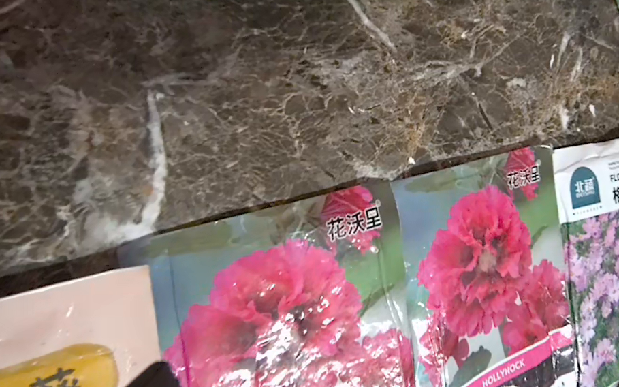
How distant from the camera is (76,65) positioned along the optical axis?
0.16 m

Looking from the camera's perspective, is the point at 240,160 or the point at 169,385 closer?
the point at 169,385

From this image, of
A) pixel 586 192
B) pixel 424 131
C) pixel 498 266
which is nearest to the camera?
pixel 424 131

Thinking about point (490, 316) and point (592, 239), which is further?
point (592, 239)

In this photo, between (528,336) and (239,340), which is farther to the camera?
(528,336)

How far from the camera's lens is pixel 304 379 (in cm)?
20.4

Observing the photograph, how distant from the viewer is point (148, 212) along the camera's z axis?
177 mm

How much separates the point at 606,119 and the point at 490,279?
14.3 centimetres

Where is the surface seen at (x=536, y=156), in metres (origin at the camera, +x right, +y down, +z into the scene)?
(0.132, -0.020, 0.248)

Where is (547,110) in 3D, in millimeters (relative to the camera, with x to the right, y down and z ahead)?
(145, -47, 255)

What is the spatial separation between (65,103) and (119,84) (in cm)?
1.6

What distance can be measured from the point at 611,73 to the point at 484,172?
14.1 centimetres

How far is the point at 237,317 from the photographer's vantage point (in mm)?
189

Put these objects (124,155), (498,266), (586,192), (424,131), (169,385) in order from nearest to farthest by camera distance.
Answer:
(169,385) → (124,155) → (424,131) → (498,266) → (586,192)

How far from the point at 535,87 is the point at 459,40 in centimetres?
6.4

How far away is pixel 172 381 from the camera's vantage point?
0.11 m

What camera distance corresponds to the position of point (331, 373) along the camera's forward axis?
20.8 centimetres

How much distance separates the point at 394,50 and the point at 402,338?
0.13m

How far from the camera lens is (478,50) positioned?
0.754ft

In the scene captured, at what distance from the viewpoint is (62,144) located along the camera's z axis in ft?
0.54

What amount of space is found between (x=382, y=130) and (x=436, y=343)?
102 mm

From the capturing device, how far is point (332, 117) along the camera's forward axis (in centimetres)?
20.0

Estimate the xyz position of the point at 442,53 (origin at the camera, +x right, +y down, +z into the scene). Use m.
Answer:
(0.068, -0.067, 0.220)
